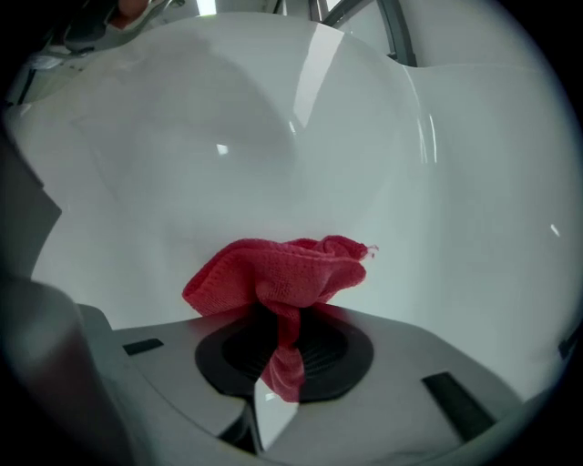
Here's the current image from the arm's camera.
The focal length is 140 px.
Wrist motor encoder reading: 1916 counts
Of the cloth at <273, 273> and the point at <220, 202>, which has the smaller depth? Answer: The cloth at <273, 273>.
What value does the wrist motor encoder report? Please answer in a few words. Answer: 1916 counts
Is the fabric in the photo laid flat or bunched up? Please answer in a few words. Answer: Bunched up
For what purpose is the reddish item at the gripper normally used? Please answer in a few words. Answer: Wiping and cleaning surfaces
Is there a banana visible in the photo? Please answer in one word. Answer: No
